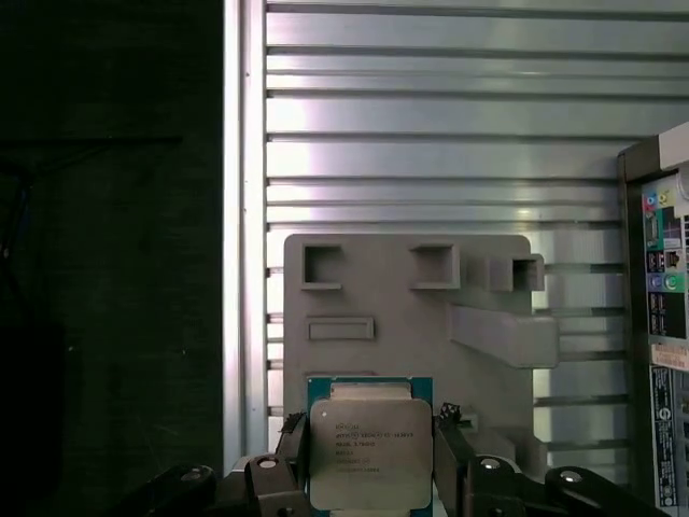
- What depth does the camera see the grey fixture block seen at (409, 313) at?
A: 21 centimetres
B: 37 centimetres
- B
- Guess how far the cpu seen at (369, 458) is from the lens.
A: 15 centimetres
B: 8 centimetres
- A
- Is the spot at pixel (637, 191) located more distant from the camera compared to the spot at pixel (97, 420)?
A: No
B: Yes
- A
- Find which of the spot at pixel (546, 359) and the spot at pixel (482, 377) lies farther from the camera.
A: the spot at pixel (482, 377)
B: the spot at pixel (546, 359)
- A
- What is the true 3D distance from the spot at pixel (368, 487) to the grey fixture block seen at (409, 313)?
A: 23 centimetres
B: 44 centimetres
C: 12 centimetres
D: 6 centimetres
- A
